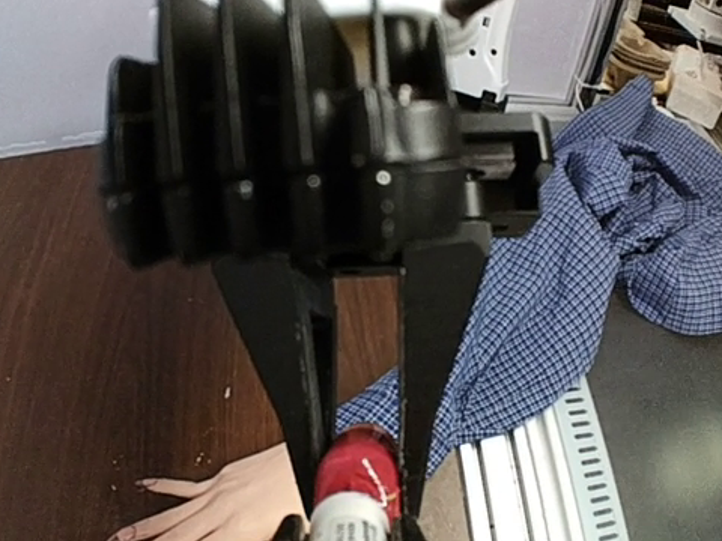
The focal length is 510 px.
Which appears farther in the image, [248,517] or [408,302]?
[248,517]

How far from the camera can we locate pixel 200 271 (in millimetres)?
482

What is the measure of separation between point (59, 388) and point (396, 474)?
0.40 m

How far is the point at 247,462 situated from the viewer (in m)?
0.35

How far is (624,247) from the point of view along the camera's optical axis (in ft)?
1.50

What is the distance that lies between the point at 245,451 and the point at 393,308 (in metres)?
0.18

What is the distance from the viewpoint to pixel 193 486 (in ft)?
1.11

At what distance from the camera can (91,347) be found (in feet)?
1.38

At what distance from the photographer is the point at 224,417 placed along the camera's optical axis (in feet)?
1.28

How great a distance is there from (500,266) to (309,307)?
1.156 ft

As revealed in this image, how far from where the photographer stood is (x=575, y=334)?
0.41 m

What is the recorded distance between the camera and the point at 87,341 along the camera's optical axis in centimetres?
42.5

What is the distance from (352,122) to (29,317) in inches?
20.73

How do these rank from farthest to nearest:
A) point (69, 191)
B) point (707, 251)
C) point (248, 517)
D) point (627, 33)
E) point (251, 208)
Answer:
point (627, 33)
point (69, 191)
point (707, 251)
point (248, 517)
point (251, 208)

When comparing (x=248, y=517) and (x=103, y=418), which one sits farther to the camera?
(x=103, y=418)

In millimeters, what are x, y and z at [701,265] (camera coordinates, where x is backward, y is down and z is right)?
(-432, -6, 343)

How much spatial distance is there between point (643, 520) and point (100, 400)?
0.47 m

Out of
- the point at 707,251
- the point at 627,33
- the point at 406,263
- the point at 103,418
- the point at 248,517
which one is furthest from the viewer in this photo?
the point at 627,33

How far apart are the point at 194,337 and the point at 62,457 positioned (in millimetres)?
161

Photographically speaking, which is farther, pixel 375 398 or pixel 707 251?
pixel 707 251

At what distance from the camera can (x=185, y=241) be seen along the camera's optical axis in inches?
1.56

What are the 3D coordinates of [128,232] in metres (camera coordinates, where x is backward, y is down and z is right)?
(-0.041, -0.003, -0.020)

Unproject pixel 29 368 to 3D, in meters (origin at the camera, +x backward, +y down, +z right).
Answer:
(-0.403, 0.093, -0.313)
